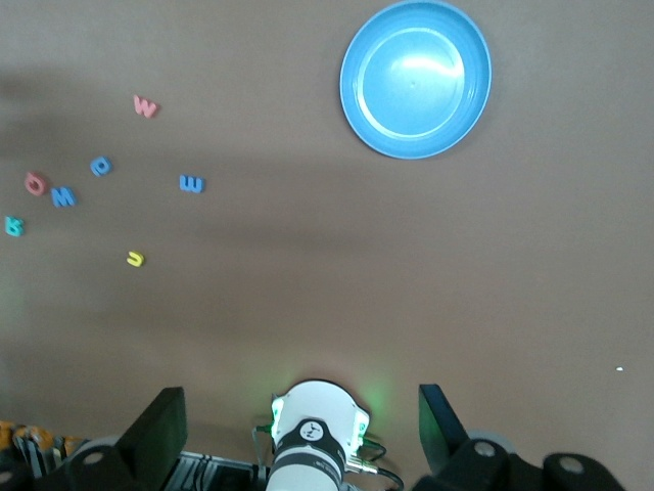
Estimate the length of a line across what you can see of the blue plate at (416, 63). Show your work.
Actual size ≈ 19.6 cm
Edge pixels: (340, 79), (491, 79)
Apparent size = 491 − 340 = 151 px
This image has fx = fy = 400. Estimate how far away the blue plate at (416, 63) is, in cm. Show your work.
Depth = focal length × actual size / apparent size = 400 × 19.6 / 151 = 51.9 cm
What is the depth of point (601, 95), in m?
0.514
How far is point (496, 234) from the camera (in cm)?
59.9
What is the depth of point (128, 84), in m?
0.595
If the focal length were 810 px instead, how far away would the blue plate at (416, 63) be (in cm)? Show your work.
Depth = focal length × actual size / apparent size = 810 × 19.6 / 151 = 105.1 cm
